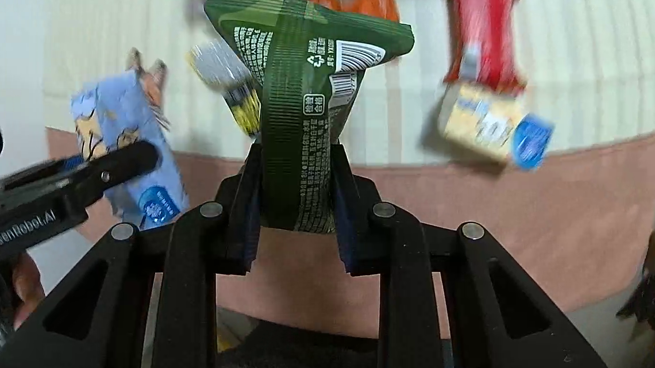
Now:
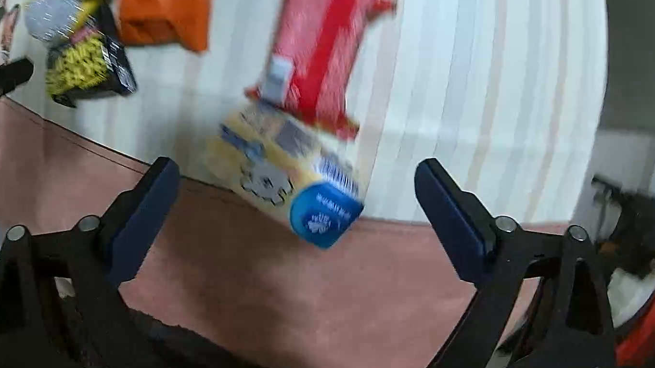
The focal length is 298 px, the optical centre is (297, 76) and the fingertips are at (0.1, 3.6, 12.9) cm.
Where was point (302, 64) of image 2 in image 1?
[487, 47]
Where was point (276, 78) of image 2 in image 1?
[471, 62]
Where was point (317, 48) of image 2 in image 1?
[491, 34]
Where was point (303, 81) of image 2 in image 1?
[490, 57]
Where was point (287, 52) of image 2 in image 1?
[473, 40]
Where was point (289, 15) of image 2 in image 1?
[466, 15]
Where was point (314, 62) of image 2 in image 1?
[492, 44]
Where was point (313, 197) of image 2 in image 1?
[524, 128]
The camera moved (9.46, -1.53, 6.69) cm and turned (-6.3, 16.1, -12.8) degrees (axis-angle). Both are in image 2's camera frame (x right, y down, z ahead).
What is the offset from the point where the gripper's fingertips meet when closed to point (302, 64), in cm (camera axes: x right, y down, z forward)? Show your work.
Same point in image 1: (487, 47)
Lens distortion: too large to triangulate
Depth ≈ 18.6 cm
Right of the camera = (x − centre x) × depth ÷ focal length = (302 − 297) × 18.6 ÷ 298 = 0.3 cm
Down from the camera = (y − centre y) × depth ÷ focal length = (64 − 76) × 18.6 ÷ 298 = -0.7 cm
Offset = (right, down, depth) − fingertips = (0.3, -0.7, 18.6) − (0.1, 3.6, 12.9) = (0.2, -4.3, 5.7) cm
Between the fingers? no
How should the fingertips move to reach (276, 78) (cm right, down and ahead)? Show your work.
Same point in image 1: (471, 62)
Lens distortion: too large to triangulate
Depth ≈ 19.1 cm
Right of the camera = (x − centre x) × depth ÷ focal length = (276 − 297) × 19.1 ÷ 298 = -1.3 cm
Down from the camera = (y − centre y) × depth ÷ focal length = (78 − 76) × 19.1 ÷ 298 = 0.1 cm
Offset = (right, down, depth) − fingertips = (-1.3, 0.1, 19.1) − (0.1, 3.6, 12.9) = (-1.4, -3.5, 6.2) cm
Between the fingers? no
